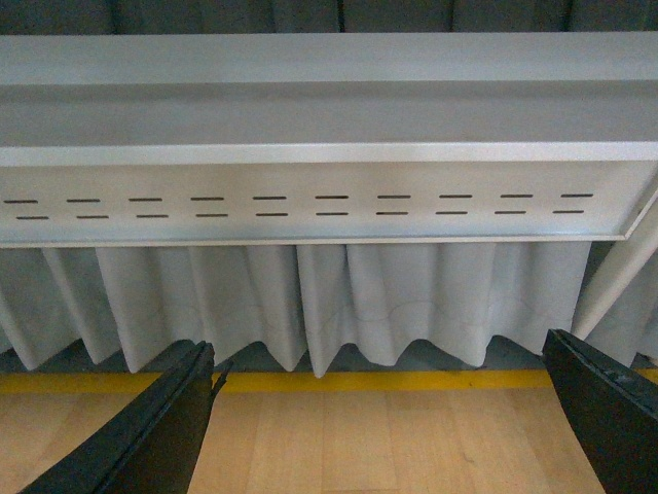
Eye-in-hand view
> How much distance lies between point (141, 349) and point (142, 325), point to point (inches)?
I get 2.0 inches.
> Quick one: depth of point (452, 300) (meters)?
It's about 0.730 meters away.
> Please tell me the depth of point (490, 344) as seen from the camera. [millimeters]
About 861 millimeters.
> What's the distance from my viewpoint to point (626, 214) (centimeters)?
Around 57.6 centimeters.
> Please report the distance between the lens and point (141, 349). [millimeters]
Around 769 millimeters.
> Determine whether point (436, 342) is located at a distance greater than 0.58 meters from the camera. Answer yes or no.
Yes.
